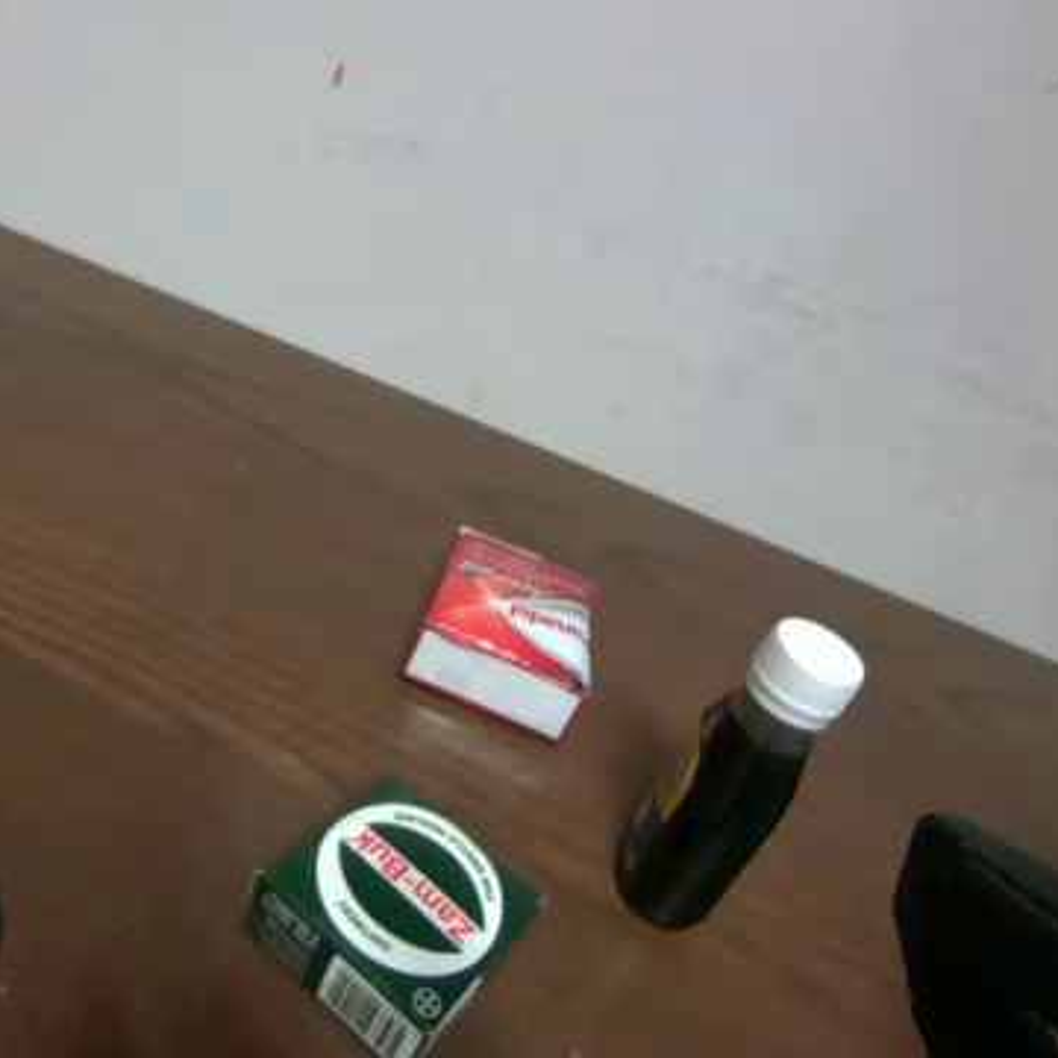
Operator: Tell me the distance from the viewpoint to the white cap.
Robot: 27.7 cm.
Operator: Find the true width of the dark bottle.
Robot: 3.3 cm.
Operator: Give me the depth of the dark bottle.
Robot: 30.1 cm.
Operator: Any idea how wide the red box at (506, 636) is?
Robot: 6.5 cm.
